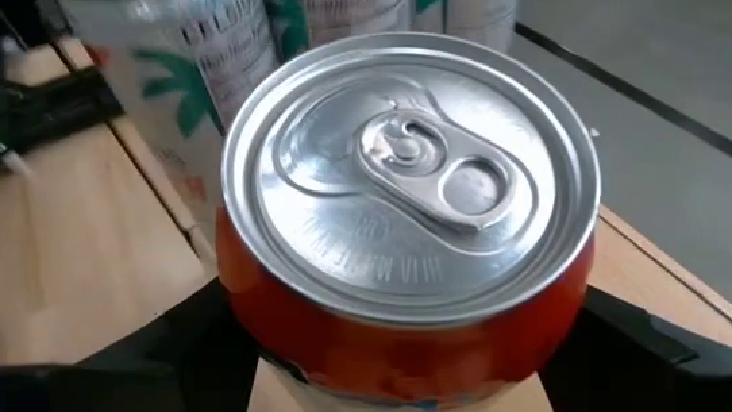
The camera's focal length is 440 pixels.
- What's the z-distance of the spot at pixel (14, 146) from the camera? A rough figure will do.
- Close to 0.37 metres.
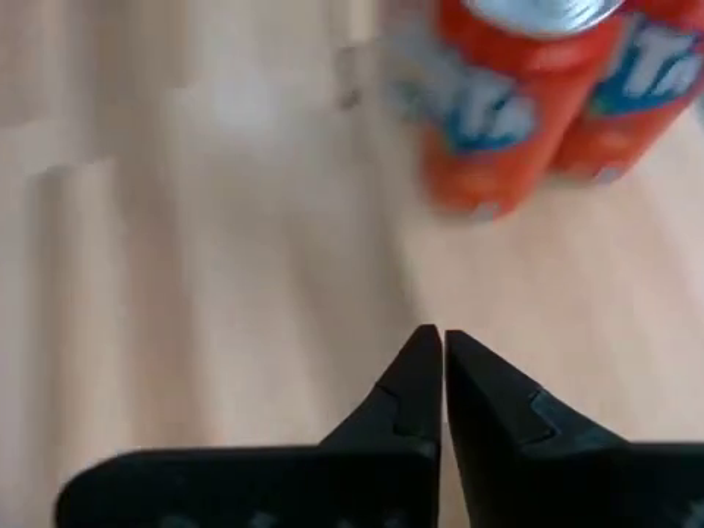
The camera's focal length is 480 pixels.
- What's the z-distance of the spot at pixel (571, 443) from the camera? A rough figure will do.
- Close to 0.06 metres.
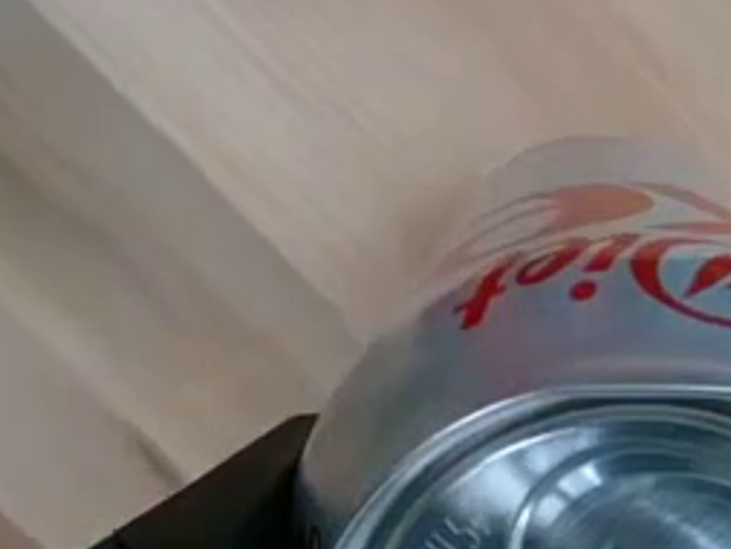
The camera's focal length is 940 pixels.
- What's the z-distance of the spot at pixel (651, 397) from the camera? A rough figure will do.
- Close to 0.06 metres.
